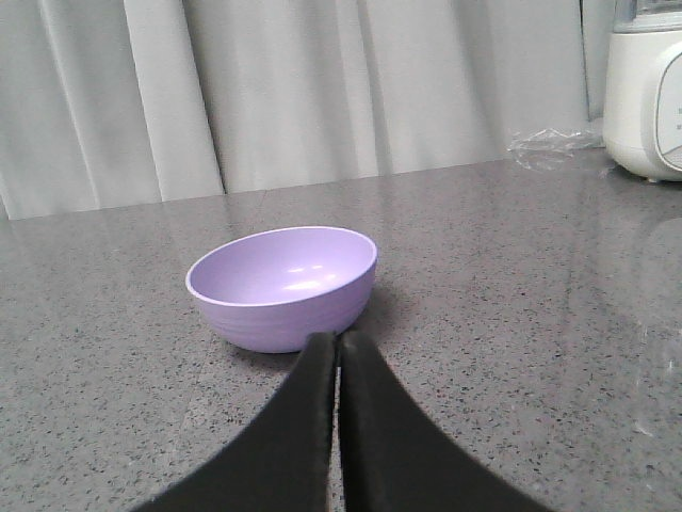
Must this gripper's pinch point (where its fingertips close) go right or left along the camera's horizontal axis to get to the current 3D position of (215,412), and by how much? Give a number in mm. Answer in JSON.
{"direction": "left", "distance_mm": 75}

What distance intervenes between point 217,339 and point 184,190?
1.499 feet

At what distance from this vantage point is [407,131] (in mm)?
804

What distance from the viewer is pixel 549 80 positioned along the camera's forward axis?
0.787m

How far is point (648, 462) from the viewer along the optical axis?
248 mm

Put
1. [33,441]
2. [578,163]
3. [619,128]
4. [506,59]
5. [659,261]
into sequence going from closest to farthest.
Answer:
[33,441] < [659,261] < [619,128] < [578,163] < [506,59]

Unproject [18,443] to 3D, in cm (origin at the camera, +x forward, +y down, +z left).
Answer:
(31.5, 11.9, 18.9)

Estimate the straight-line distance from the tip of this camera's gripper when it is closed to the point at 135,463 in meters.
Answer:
0.219

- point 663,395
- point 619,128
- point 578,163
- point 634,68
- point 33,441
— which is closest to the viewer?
point 663,395

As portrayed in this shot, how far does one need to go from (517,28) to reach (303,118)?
33.2cm

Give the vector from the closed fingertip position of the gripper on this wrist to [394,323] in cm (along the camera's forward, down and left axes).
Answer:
(26.9, 3.1, -3.9)

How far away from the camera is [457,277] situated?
450mm

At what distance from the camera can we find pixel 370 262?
0.352 m

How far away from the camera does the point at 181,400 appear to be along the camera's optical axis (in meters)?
0.334

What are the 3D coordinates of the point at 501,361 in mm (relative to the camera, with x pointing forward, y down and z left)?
(333, 75, -100)

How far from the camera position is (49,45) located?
74.3 cm

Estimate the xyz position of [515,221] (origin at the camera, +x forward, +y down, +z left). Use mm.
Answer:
(558, -20, -182)

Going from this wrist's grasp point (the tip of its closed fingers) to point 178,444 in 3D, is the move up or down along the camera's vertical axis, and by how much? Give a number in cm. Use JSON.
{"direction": "down", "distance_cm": 8.3}

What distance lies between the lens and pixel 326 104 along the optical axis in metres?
0.779

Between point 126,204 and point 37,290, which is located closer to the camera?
point 37,290

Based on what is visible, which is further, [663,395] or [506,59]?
[506,59]

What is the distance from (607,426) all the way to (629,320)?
0.370 feet

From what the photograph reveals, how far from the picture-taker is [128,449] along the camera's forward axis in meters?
0.298

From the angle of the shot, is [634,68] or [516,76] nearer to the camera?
[634,68]

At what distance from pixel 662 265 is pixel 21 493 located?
18.17 inches

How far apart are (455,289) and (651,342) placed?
0.465 ft

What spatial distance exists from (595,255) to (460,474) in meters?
0.443
